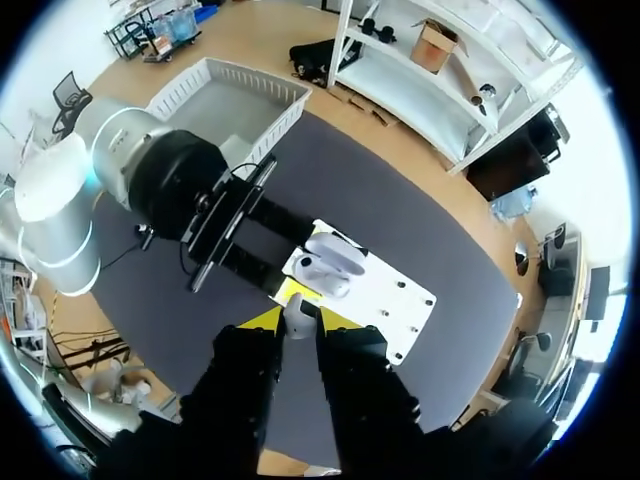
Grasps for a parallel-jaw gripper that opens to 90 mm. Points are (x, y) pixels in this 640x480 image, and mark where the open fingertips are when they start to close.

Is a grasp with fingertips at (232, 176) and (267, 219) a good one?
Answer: No

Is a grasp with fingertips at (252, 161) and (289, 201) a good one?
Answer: Yes

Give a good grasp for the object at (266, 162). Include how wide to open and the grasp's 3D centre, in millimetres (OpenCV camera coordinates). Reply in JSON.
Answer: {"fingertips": [[252, 165], [288, 194]], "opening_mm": 50, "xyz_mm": [-37, -54, 203]}

